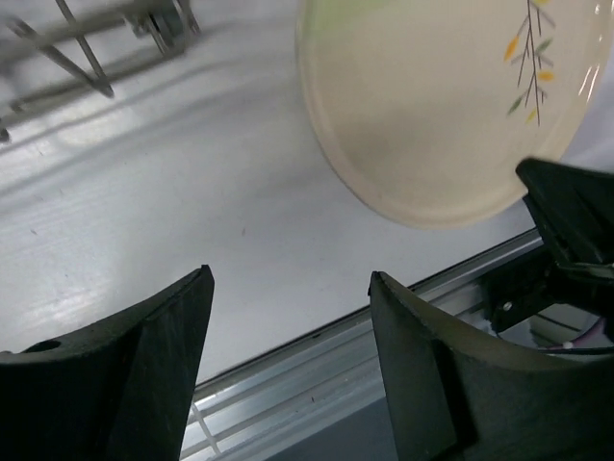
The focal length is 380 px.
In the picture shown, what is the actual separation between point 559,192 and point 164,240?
288mm

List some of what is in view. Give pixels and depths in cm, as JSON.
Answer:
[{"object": "plate", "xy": [432, 105], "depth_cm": 22.4}]

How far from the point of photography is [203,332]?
13.8 centimetres

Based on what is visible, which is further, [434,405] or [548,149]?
[548,149]

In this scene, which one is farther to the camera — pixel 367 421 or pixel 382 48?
pixel 367 421

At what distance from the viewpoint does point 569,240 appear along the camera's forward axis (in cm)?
25.4

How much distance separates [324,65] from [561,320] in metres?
0.420

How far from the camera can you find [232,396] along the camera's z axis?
0.337 metres

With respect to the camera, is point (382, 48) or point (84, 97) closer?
point (382, 48)

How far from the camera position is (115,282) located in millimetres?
290

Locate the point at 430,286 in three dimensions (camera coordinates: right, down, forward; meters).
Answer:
(0.125, 0.057, 0.382)

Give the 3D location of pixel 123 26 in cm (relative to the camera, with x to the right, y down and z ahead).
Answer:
(-12.8, -14.2, 26.0)

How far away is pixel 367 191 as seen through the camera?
22.0cm

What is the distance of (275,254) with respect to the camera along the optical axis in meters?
0.325

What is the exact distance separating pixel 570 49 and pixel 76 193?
348 millimetres

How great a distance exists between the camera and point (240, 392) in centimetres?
33.8

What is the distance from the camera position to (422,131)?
228mm

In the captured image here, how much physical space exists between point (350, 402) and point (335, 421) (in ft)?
0.078
